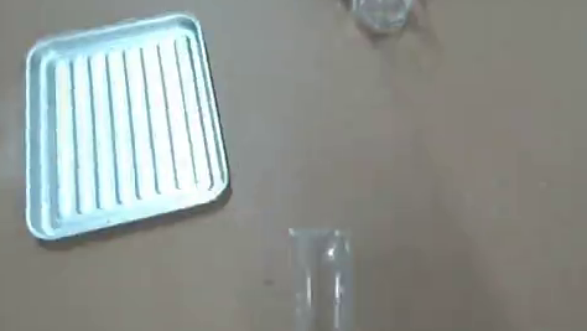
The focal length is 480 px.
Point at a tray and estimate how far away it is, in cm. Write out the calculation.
Location: (126, 124)
Edges: (24, 143), (217, 106)
Size in the image = sqrt((217 - 24)**2 + (143 - 106)**2) = 197 px
Physical size ~ 20.4 cm
Depth = focal length * physical size / size in the image = 480 * 20.4 / 197 = 49.7 cm
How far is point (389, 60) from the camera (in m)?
0.564
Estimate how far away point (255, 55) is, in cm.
56.4
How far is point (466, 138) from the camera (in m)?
0.522
